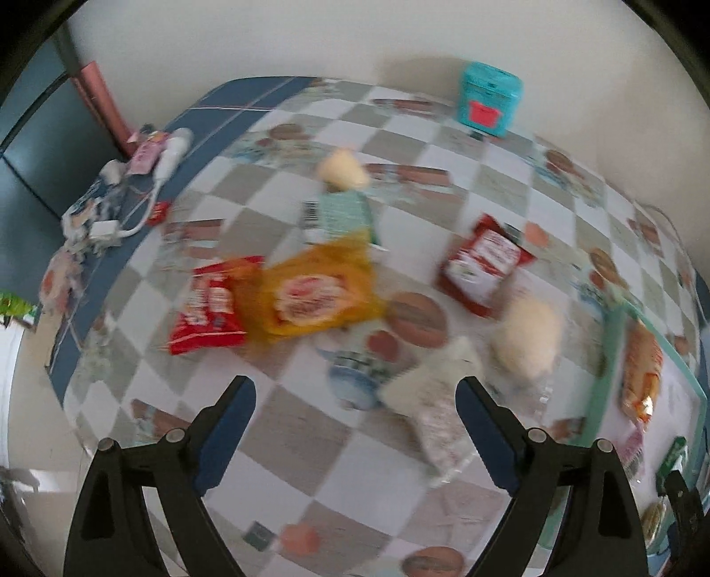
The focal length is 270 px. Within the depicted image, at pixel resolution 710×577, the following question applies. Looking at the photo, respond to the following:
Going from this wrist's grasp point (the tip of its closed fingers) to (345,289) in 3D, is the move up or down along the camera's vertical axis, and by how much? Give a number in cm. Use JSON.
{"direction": "up", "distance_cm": 4.5}

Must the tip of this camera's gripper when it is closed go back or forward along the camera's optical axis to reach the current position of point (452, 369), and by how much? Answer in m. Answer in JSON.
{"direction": "forward", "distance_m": 0.024}

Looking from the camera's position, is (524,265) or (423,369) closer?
(423,369)

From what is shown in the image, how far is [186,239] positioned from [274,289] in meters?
0.17

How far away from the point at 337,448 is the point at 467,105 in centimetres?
40.7

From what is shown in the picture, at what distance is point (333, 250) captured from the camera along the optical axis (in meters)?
0.19

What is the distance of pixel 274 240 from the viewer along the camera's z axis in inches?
9.32

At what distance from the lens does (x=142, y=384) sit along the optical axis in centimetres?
19.1

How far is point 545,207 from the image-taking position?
23.9cm

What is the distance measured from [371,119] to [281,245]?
22.7 cm

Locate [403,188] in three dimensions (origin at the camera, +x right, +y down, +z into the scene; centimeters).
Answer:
(4.9, -11.7, 25.2)

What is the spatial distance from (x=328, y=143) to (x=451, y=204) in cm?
16.6

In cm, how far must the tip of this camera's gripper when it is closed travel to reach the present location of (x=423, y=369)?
5.2

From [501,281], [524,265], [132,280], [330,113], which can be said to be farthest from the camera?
[330,113]

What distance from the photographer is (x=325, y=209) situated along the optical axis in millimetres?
214

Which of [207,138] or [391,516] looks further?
[207,138]

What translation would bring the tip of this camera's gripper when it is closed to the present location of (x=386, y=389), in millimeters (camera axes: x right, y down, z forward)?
(20, 17, 31)

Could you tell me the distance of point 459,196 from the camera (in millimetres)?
245

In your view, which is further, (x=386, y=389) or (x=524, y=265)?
(x=524, y=265)

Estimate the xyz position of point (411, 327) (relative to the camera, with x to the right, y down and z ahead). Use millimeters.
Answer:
(42, 16, 200)

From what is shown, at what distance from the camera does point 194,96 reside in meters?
0.52

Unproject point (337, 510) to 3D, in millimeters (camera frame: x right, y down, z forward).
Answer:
(-12, 144, 153)

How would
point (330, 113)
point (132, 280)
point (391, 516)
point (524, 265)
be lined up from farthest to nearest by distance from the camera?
1. point (330, 113)
2. point (132, 280)
3. point (524, 265)
4. point (391, 516)

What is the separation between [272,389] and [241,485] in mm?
82

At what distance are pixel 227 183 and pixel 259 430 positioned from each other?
0.27m

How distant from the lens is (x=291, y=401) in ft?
0.61

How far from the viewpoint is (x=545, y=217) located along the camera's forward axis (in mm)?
233
